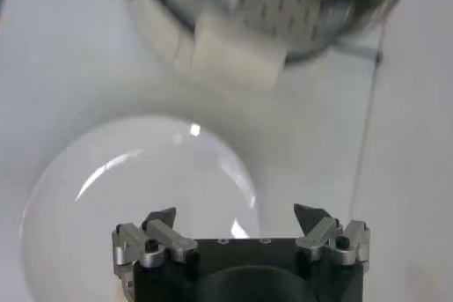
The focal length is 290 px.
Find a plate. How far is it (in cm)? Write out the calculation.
Location: (73, 232)
Endpoints: (23, 256), (234, 154)
Apparent size = sqrt((234 - 23)^2 + (256 - 154)^2) = 234 px
True size: about 29.5 cm
Distance from the camera = focal length * true size / apparent size = 290 * 29.5 / 234 = 36.6 cm
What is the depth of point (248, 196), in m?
0.431
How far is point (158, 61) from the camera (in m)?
0.415
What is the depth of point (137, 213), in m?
0.396
